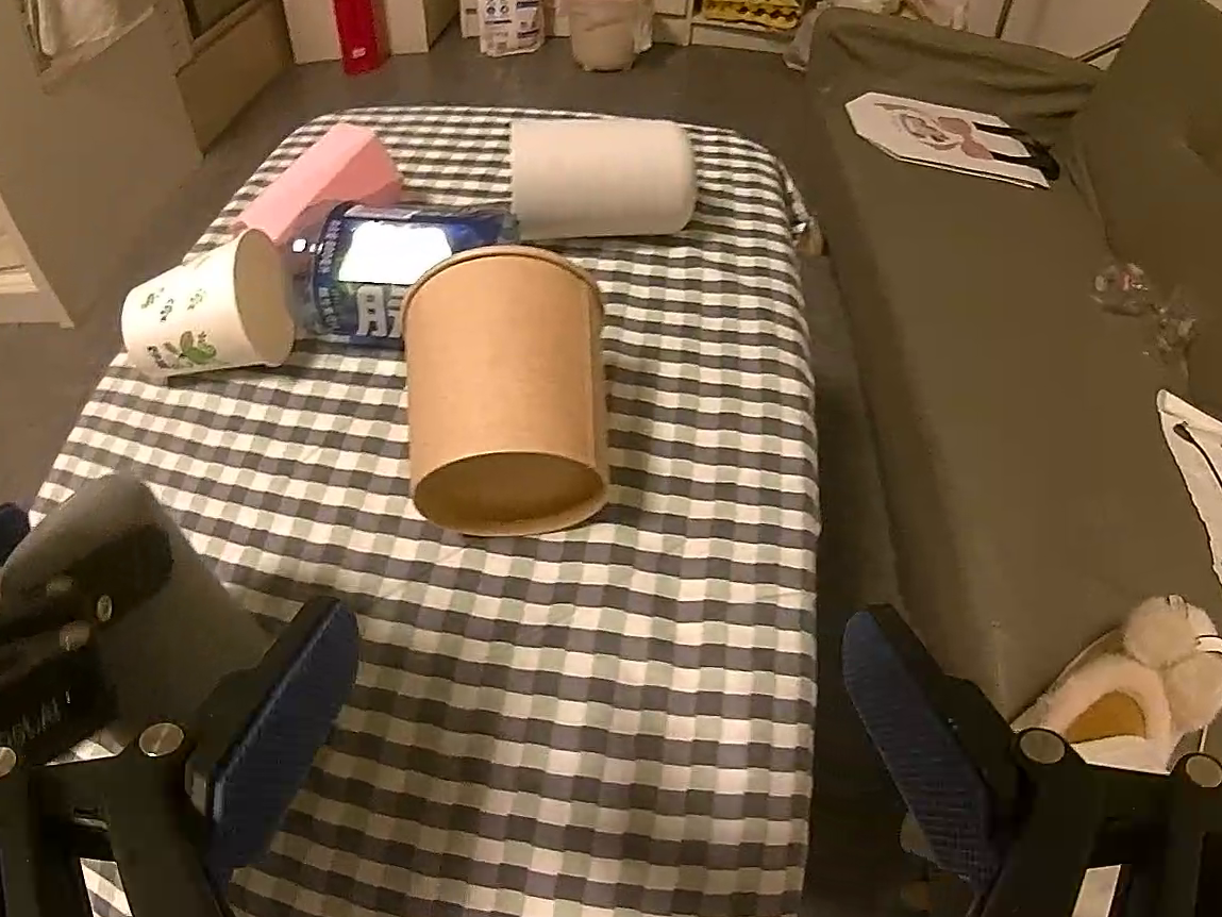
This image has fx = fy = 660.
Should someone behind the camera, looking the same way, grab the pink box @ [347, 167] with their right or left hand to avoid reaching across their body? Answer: left
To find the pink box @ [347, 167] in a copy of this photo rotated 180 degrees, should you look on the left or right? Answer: right
